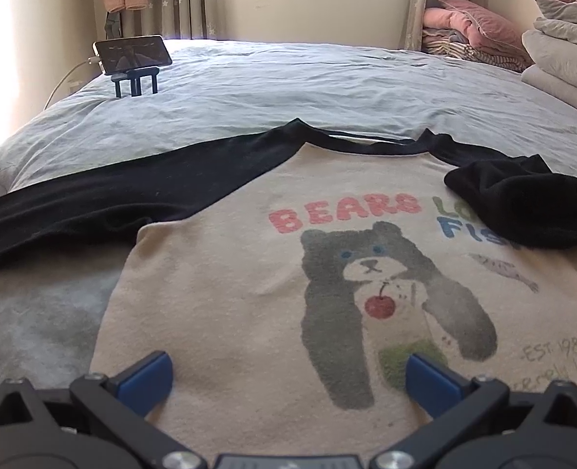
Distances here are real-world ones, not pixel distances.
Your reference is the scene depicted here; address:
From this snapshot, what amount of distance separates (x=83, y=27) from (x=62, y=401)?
248.9 centimetres

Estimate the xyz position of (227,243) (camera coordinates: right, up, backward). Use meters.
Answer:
(-0.036, -0.005, -0.216)

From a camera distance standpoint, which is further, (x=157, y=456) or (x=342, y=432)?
(x=342, y=432)

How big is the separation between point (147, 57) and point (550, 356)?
0.739 metres

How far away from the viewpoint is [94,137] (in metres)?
0.378

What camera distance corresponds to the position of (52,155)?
0.341 metres

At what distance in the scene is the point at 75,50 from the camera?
67.20 inches

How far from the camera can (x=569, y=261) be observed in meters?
0.212

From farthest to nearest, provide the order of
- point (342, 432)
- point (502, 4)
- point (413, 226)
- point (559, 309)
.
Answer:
point (502, 4) > point (413, 226) > point (559, 309) > point (342, 432)

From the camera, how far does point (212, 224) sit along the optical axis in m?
0.231

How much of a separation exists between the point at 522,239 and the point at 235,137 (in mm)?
274

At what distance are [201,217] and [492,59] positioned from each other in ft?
7.056

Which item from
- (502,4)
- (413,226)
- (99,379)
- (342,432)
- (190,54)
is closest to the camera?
(99,379)

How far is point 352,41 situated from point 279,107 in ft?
6.979

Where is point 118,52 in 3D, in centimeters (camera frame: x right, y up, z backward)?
(-31.1, 34.4, -56.2)

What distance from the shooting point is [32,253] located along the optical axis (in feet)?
0.658

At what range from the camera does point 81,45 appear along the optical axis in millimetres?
1769

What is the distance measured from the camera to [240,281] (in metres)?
0.192

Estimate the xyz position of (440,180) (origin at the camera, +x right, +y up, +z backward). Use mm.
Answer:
(135, 51, -305)

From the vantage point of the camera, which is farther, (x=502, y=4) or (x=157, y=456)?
(x=502, y=4)

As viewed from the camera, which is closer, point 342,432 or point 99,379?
point 99,379

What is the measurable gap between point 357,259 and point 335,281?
2.4cm

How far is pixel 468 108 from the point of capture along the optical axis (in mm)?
569
